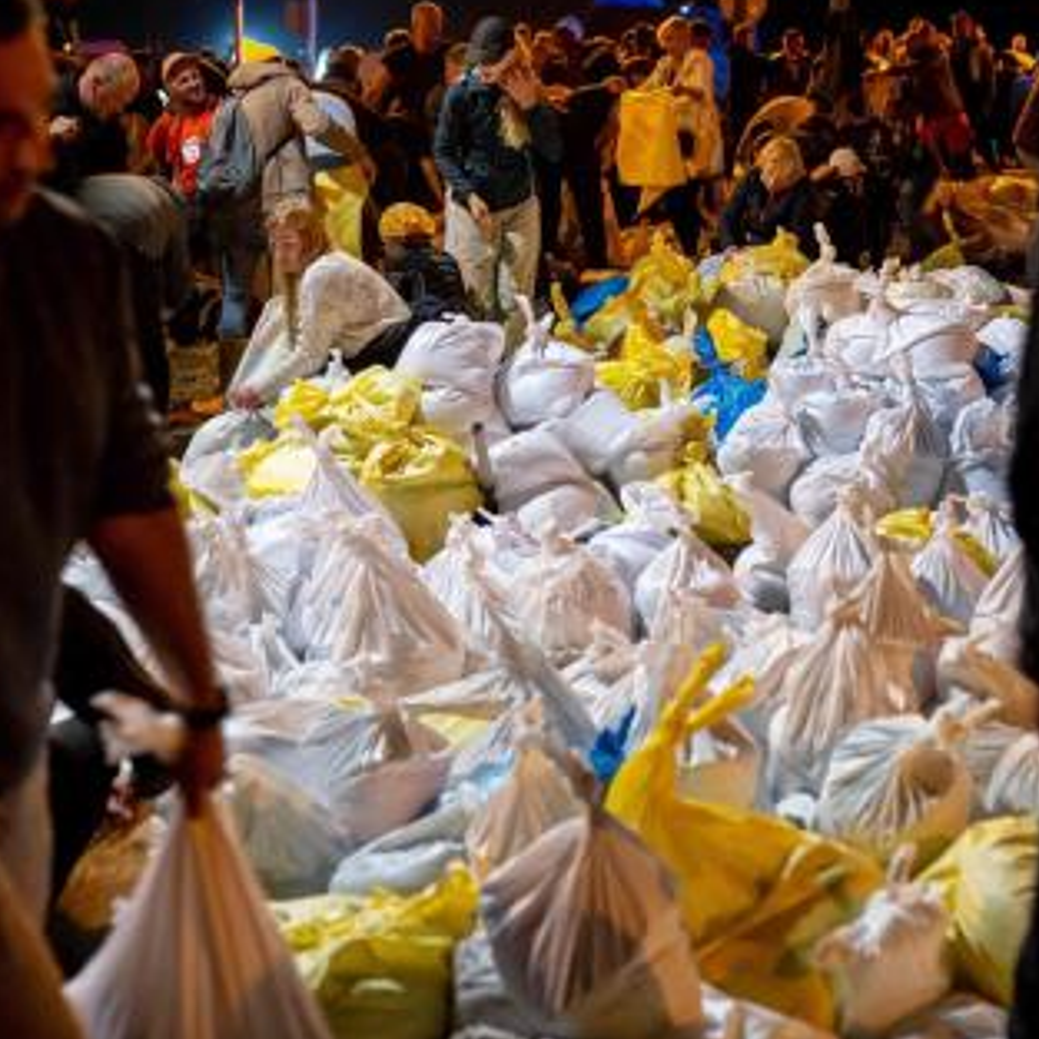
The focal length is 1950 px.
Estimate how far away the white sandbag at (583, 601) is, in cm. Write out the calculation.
Opposite edges: (559, 537), (559, 666)
Actual size: about 31.7 cm
Size in pixels = 666 - 537 = 129 px
Depth = focal length * actual size / size in pixels = 1950 * 31.7 / 129 = 479.2 cm
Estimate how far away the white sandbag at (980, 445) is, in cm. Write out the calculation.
Opposite edges: (982, 397), (976, 497)
Actual size: about 31.7 cm
Size in pixels = sqrt((982 - 976)^2 + (497 - 397)^2) = 100 px
Depth = focal length * actual size / size in pixels = 1950 * 31.7 / 100 = 618.1 cm
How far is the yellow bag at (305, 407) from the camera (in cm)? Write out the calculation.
Opposite edges: (273, 405), (329, 405)
Actual size: about 18.4 cm
Size in pixels = 329 - 273 = 56 px
Depth = focal length * actual size / size in pixels = 1950 * 18.4 / 56 = 640.7 cm
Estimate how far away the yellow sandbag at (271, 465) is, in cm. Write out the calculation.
Opposite edges: (237, 465), (314, 465)
Actual size: about 24.2 cm
Size in pixels = 314 - 237 = 77 px
Depth = focal length * actual size / size in pixels = 1950 * 24.2 / 77 = 612.9 cm
